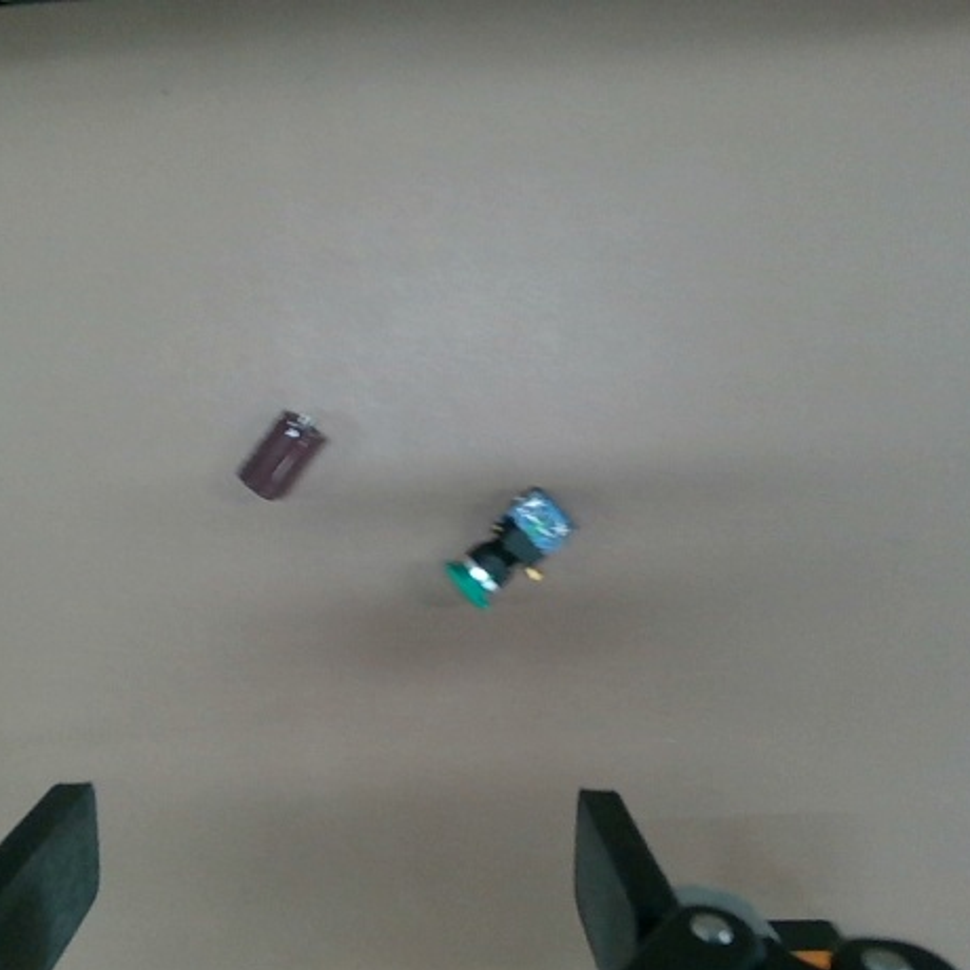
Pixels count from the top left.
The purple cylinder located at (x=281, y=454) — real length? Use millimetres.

56

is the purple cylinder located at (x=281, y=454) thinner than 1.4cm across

no

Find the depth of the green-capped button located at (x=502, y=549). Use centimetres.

50

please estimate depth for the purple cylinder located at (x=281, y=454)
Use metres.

0.50

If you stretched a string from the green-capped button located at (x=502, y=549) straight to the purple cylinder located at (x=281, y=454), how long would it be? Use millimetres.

146

